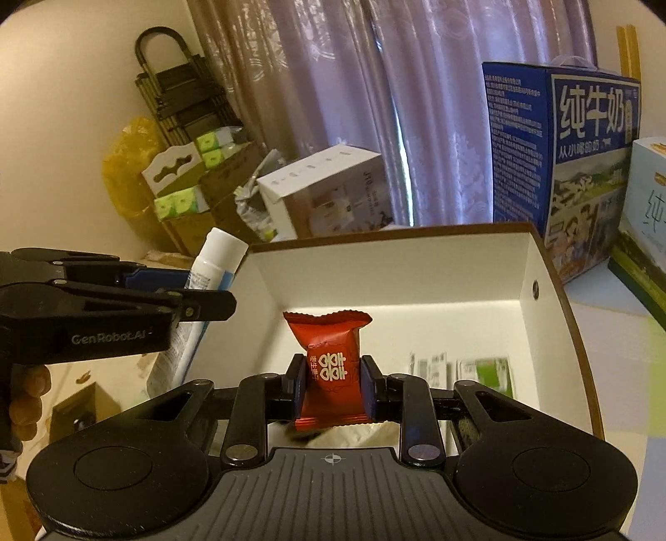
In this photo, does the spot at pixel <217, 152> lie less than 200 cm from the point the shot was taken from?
Yes
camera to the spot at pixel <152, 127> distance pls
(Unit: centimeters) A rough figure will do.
118
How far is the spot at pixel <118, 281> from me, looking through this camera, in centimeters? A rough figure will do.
17
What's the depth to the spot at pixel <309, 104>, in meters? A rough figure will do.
1.33
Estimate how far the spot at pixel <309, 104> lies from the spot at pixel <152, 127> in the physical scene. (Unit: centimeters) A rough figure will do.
79
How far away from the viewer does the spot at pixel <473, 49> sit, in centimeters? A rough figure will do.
82
